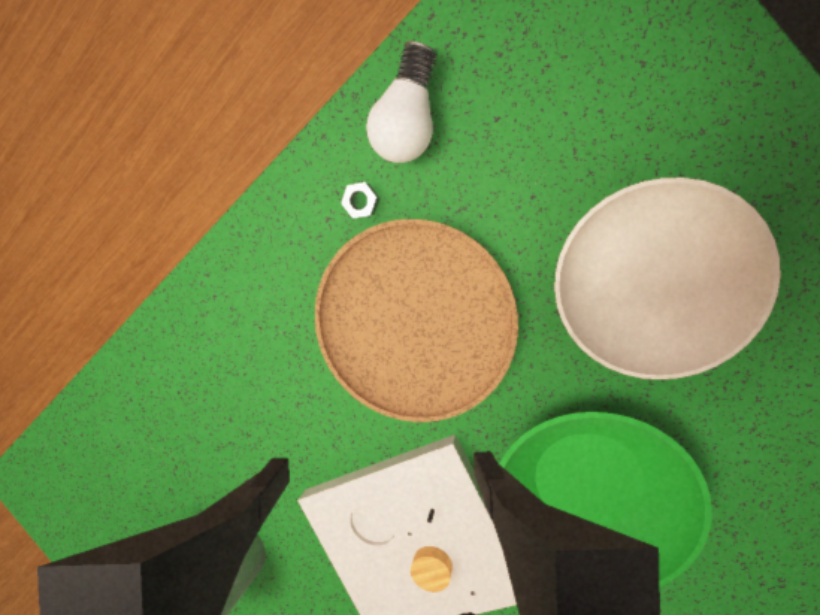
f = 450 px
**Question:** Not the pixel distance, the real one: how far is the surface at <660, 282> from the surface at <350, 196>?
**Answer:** About 25.0 centimetres

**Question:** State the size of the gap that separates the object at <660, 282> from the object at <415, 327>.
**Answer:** About 3.4 centimetres

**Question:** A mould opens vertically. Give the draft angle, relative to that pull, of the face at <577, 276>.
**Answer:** About 49°

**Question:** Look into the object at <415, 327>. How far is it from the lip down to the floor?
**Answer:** About 1.4 centimetres

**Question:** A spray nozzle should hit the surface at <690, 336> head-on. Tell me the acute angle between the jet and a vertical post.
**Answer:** About 42°

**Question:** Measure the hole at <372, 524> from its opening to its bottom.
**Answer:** About 0.5 centimetres

